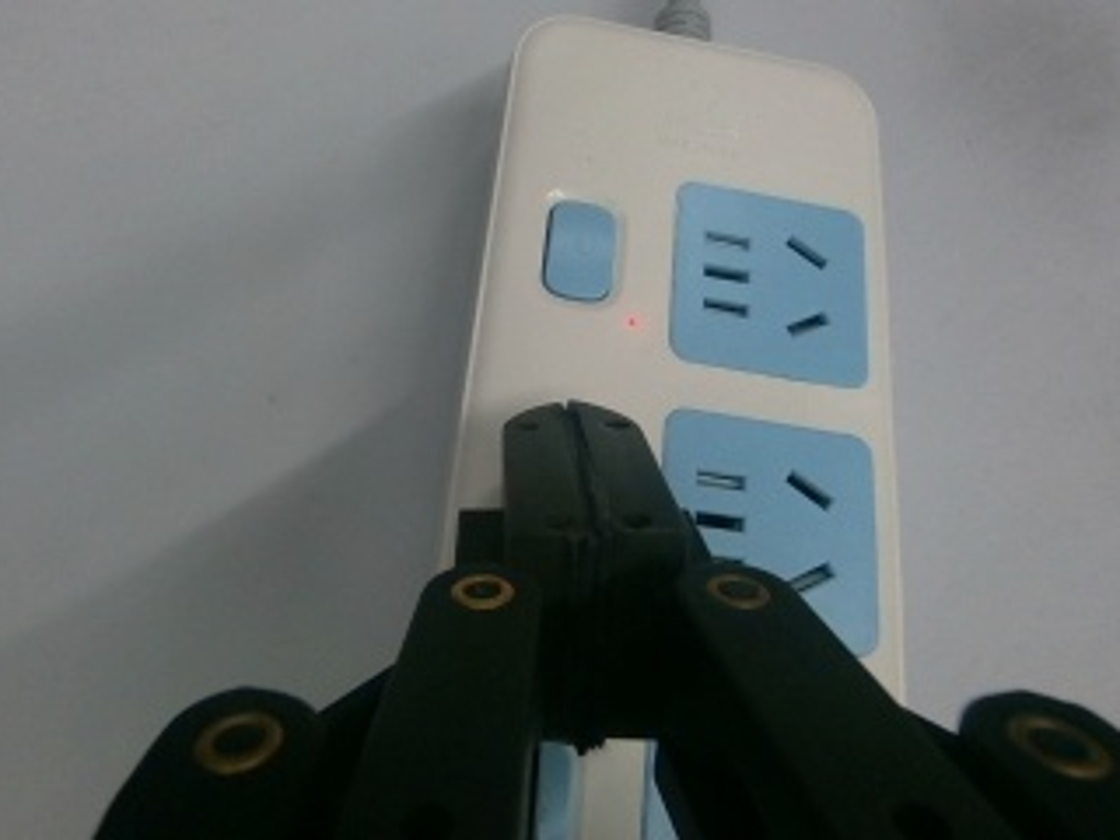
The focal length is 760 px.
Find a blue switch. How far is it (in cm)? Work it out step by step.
Location: (582, 250)
Endpoints: (544, 250), (614, 250)
Size in the image = 614 − 544 = 70 px
Actual size ≈ 1.2 cm
Distance from the camera = focal length × actual size ÷ size in the image = 760 × 1.2 ÷ 70 = 13.0 cm
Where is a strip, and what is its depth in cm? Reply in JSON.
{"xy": [701, 225], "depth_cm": 12.8}
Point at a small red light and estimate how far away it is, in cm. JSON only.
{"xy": [631, 323], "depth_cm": 12.1}
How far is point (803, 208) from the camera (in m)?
0.13
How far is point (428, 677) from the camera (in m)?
0.06
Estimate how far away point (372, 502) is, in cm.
13.7
